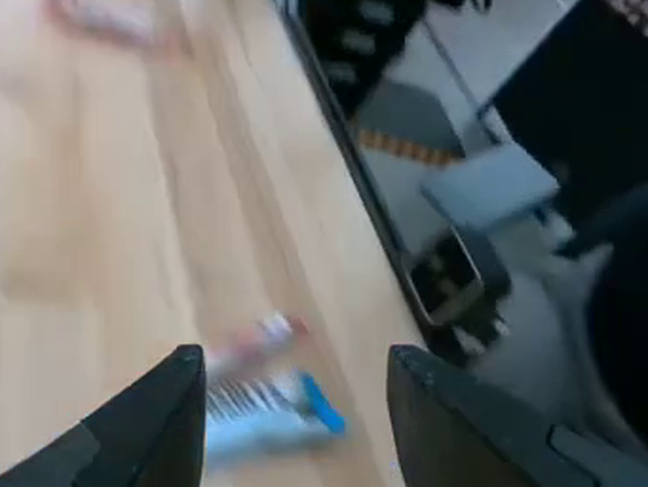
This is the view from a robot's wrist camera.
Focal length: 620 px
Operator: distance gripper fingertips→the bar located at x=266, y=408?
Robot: The gap between the jaw tips and the bar located at x=266, y=408 is about 16.6 cm.
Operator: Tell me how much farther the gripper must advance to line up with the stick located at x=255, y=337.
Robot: Measured along the approach axis, the fingertips are short of the stick located at x=255, y=337 by 17.0 cm.
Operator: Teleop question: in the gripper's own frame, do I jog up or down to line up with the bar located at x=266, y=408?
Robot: In the gripper frame, pointing straight at the bar located at x=266, y=408 requires the gripper to move down.
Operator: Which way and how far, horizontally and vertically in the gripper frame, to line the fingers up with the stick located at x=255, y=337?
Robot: The in-plane displacement from the gripper axis to the stick located at x=255, y=337 amounts to 0.5 cm left and 8.0 cm down.
